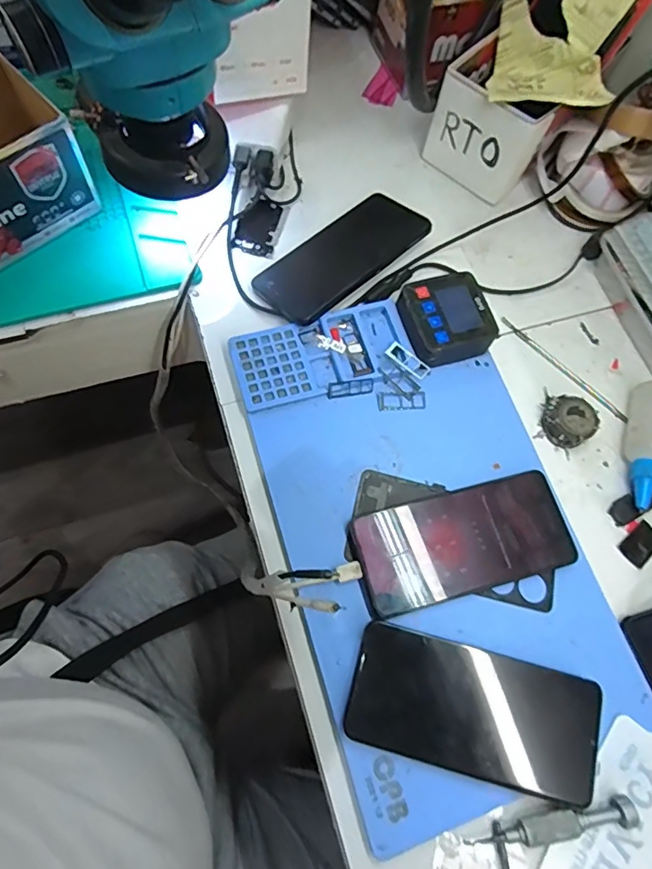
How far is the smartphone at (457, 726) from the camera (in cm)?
33.8
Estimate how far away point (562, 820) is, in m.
0.314
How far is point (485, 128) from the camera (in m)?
0.449
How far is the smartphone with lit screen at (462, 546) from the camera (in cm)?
37.9
